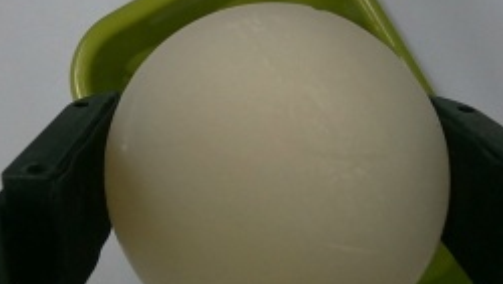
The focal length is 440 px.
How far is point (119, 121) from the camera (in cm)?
7.9
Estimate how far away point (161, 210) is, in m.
0.073
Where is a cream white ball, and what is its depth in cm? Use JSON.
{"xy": [278, 158], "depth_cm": 6.9}
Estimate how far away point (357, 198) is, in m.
0.068
